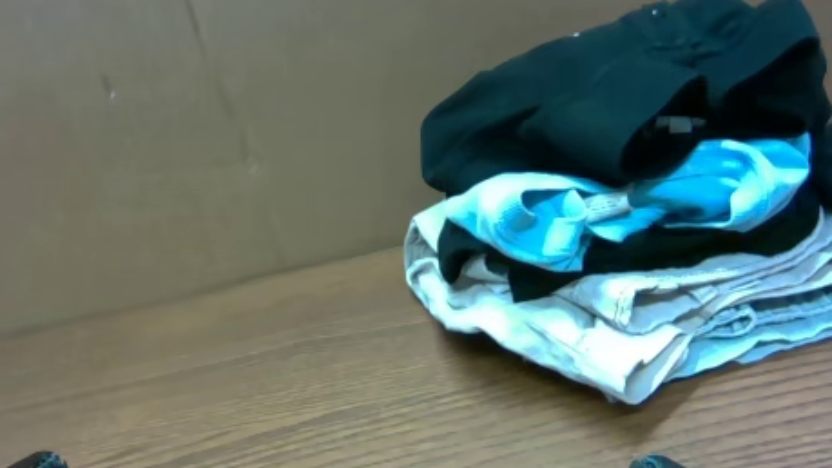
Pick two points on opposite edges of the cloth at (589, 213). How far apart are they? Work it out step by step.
Physical size ≈ 18.2 cm
Opposite edges: (470, 233), (803, 179)
Apparent size = sqrt((803 - 470)^2 + (233 - 179)^2) = 337 px
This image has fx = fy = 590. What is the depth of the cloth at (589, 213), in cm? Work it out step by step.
Depth = focal length * physical size / apparent size = 590 * 18.2 / 337 = 31.9 cm
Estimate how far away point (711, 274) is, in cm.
32.9
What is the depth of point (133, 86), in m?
0.549
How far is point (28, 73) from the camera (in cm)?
54.2
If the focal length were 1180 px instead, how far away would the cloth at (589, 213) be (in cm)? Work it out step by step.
Depth = focal length * physical size / apparent size = 1180 * 18.2 / 337 = 63.7 cm
